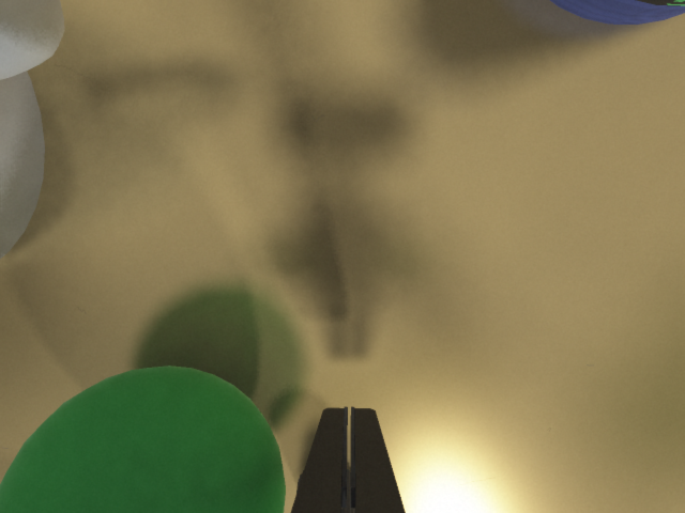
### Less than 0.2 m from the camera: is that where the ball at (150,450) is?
yes

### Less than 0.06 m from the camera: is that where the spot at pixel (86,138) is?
no

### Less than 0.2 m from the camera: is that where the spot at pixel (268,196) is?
yes

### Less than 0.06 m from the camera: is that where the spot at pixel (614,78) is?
no

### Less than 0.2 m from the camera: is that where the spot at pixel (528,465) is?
yes

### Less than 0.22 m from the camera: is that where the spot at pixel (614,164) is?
yes

